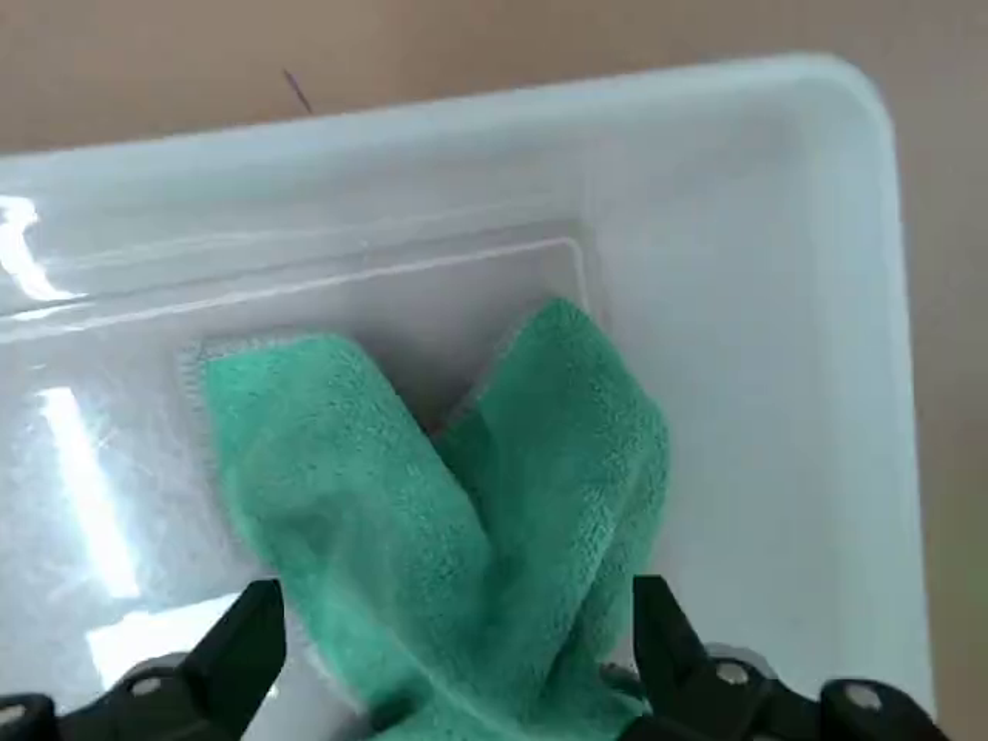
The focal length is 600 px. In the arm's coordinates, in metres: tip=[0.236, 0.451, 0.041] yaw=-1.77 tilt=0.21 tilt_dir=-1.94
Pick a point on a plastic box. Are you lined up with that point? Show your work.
Plastic box: pixel (801, 386)
Where the gripper would land: (463, 582)
Gap right in the picture ≈ 0.132 m
Gap up in the picture ≈ 0.038 m
Picture right, in the arm's axes = (cos(yaw), sin(yaw)) = (cos(-1.77), sin(-1.77)) = (-0.198, -0.980)
Picture up, in the arm's axes = (-sin(yaw), cos(yaw)) = (0.980, -0.198)
Move = gap right · picture right + gap up · picture up = 0.132 · (-0.198, -0.980) + 0.038 · (0.980, -0.198) = (0.011, -0.137) m
Target = tip + move = (0.236, 0.451) + (0.011, -0.137) = (0.247, 0.314) m
Distance to move = √(0.011² + (-0.137)²) = 0.137 m
Lined up (within 0.02 m)? 0.137 ≥ 0.02, so no
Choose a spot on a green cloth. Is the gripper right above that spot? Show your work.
Green cloth: pixel (450, 508)
Where the gripper would land: (463, 582)
Gap right in the picture ≈ -0.003 m
Gap up in the picture ≈ 0.021 m
Picture right, in the arm's axes = (cos(yaw), sin(yaw)) = (cos(-1.77), sin(-1.77)) = (-0.198, -0.980)
Picture up, in the arm's axes = (-sin(yaw), cos(yaw)) = (0.980, -0.198)
Move = gap right · picture right + gap up · picture up = -0.003 · (-0.198, -0.980) + 0.021 · (0.980, -0.198) = (0.021, -0.001) m
Target = tip + move = (0.236, 0.451) + (0.021, -0.001) = (0.257, 0.450) m
Distance to move = √(0.021² + (-0.001)²) = 0.021 m
Lined up (within 0.02 m)? 0.021 ≥ 0.02, so no
